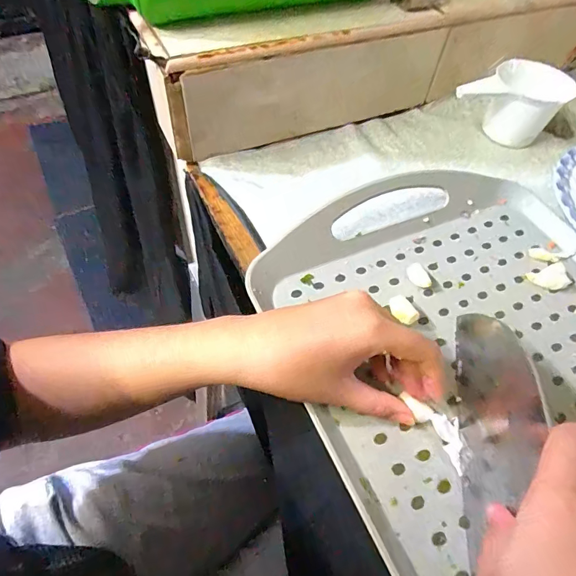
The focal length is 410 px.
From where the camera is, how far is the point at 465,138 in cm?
47.8

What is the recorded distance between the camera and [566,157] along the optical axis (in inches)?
16.57

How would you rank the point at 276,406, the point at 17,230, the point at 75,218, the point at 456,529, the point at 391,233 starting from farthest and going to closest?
1. the point at 17,230
2. the point at 75,218
3. the point at 276,406
4. the point at 391,233
5. the point at 456,529

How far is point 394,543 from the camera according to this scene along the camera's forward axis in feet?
0.77

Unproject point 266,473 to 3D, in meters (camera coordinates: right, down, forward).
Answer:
(-0.022, 0.191, 0.423)

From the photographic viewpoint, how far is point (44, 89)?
4.748 ft

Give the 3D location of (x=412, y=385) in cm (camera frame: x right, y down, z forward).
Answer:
(8.5, 6.7, 28.1)

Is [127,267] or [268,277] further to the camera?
[127,267]

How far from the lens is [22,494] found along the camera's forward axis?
15.35 inches

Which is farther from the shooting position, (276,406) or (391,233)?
(276,406)

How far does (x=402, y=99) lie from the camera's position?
0.47m

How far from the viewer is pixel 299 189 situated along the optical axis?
42.5 cm

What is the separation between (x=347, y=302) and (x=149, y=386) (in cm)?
13.8

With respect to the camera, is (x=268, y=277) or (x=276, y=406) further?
(x=276, y=406)

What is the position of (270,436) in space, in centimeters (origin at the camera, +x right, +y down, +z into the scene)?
(-1.8, 15.6, 43.0)

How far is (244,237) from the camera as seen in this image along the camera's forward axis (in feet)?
1.20

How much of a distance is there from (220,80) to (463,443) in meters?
0.35

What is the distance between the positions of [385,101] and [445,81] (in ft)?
0.28

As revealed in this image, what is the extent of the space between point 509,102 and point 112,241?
1138mm

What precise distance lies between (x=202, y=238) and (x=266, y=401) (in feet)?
0.61

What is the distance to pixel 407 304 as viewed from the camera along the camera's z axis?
317mm

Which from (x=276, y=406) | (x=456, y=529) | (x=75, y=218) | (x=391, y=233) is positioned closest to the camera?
(x=456, y=529)
